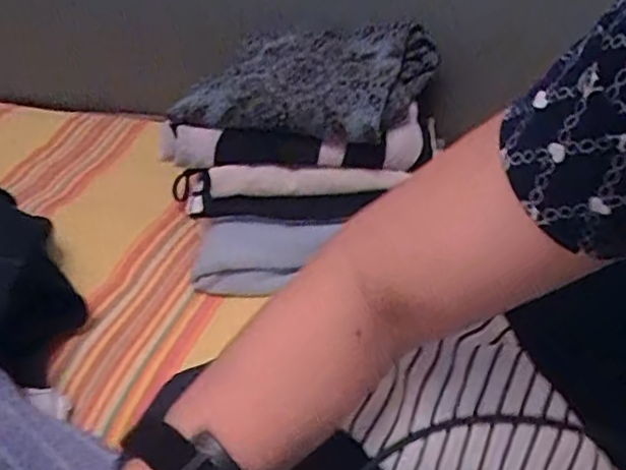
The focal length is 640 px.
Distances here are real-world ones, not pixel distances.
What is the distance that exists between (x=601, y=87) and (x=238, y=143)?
40.2cm

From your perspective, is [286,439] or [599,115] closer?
[599,115]

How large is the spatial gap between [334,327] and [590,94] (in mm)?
153

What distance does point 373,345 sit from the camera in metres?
0.316

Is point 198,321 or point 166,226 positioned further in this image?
point 166,226

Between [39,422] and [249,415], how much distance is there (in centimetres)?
22.0

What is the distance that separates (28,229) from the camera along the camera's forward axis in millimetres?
653

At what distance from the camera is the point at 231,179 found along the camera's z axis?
0.603 m

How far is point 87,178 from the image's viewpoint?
2.587 feet

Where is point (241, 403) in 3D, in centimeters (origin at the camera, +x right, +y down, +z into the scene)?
(-3.4, 8.0, 30.5)

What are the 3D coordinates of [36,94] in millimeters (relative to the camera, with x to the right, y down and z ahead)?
(-363, -184, 838)

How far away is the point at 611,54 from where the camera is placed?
0.771 feet

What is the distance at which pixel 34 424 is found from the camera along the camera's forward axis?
441 millimetres

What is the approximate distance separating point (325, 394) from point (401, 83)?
377 mm

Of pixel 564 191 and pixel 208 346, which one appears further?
pixel 208 346

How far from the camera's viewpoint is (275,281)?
0.610 m

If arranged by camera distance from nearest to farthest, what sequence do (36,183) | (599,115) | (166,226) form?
(599,115) → (166,226) → (36,183)

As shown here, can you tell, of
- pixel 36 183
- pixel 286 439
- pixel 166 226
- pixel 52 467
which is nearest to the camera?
pixel 286 439

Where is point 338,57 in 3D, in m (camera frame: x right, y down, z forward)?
(0.025, -0.174, 0.627)

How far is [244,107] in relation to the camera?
1.945 feet

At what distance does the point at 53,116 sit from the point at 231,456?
749 mm

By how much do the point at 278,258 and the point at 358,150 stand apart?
12.7cm

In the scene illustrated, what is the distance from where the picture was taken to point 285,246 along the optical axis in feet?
1.989
